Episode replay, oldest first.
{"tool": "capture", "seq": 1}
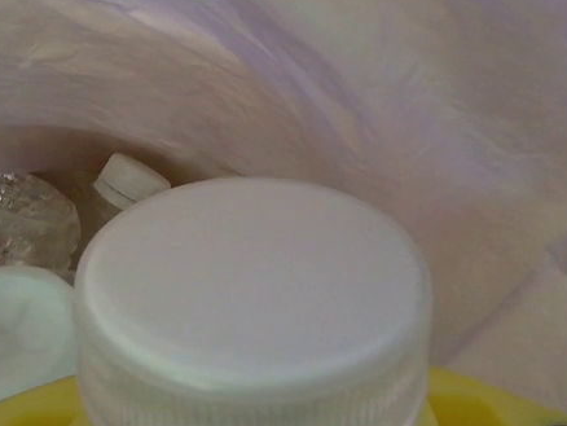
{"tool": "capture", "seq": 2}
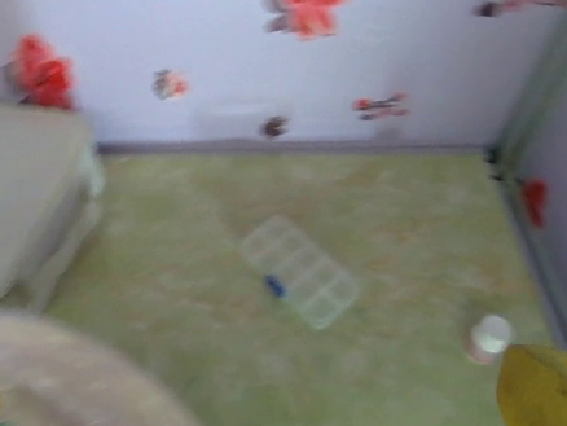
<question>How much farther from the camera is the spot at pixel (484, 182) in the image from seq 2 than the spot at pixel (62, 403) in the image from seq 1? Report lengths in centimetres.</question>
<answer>58.4 centimeters.</answer>
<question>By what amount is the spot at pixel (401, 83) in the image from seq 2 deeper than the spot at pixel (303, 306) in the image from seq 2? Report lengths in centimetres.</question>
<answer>About 8.9 centimeters.</answer>
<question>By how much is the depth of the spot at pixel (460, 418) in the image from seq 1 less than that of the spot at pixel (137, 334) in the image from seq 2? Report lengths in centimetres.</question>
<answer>43.7 centimeters.</answer>
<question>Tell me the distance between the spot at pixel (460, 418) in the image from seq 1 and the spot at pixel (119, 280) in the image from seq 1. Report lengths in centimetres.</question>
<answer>About 5.2 centimeters.</answer>
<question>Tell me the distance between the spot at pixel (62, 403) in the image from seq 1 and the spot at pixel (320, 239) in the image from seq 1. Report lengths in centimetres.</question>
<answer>About 4.3 centimeters.</answer>
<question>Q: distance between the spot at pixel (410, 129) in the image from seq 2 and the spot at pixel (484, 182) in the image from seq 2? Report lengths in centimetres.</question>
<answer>About 11.3 centimeters.</answer>
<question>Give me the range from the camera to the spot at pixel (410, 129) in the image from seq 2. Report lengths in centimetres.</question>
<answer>About 68.2 centimeters.</answer>
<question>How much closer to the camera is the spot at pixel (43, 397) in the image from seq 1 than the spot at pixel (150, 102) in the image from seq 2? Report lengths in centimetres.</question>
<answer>54.9 centimeters.</answer>
